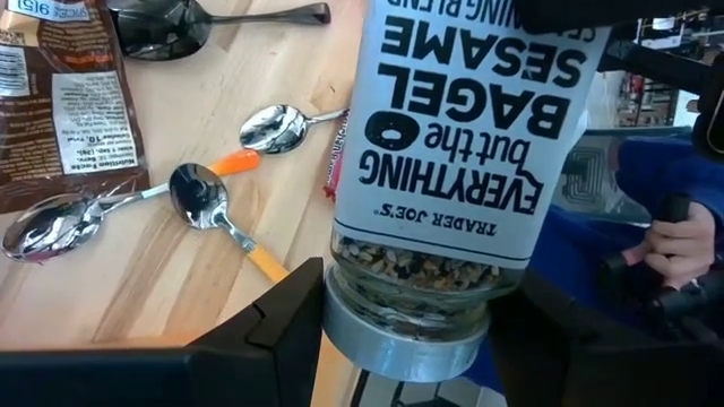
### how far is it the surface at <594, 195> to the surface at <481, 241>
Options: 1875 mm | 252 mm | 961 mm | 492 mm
1875 mm

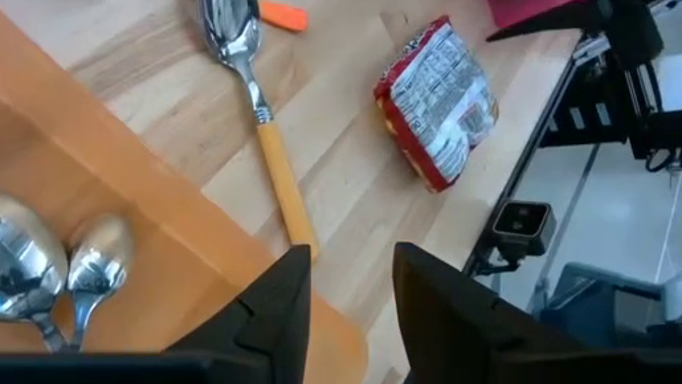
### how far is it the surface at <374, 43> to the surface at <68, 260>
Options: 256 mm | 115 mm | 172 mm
256 mm

